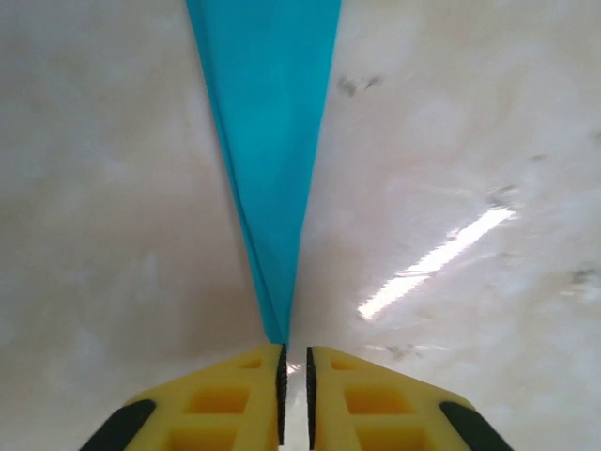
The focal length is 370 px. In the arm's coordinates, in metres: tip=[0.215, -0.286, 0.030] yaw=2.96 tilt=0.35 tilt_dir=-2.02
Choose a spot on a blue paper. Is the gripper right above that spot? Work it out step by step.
Blue paper: pixel (264, 49)
Where the gripper would land: (291, 333)
Gap right in the image ≈ -0.008 m
Gap up in the image ≈ 0.081 m
Image right, in the arm's axes = (cos(yaw), sin(yaw)) = (cos(2.96), sin(2.96)) = (-0.984, 0.181)
Image up, in the arm's axes = (-sin(yaw), cos(yaw)) = (-0.181, -0.984)
Move = gap right × image right + gap up × image up = -0.008 × (-0.984, 0.181) + 0.081 × (-0.181, -0.984) = (-0.007, -0.081) m
Target = tip + move = (0.215, -0.286) + (-0.007, -0.081) = (0.208, -0.367) m
Distance to move = √((-0.007)² + (-0.081)²) = 0.081 m
Lined up (within 0.02 m)? 0.081 ≥ 0.02, so no
